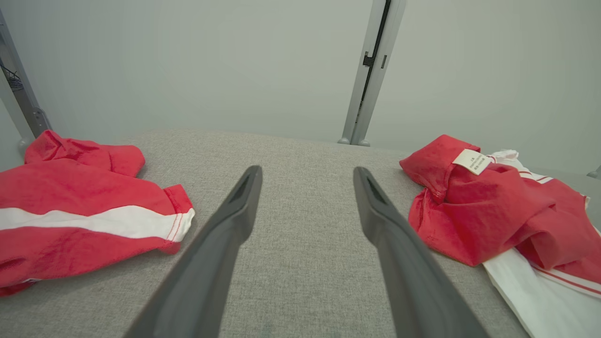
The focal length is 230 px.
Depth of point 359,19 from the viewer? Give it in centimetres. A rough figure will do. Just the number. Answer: 57
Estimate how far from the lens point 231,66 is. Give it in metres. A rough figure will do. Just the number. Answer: 0.63
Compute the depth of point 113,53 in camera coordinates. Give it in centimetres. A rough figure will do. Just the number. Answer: 62
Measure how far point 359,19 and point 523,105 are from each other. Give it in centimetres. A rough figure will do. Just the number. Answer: 59
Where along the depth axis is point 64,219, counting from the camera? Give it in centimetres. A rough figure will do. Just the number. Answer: 18
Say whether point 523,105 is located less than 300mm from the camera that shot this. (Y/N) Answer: N.
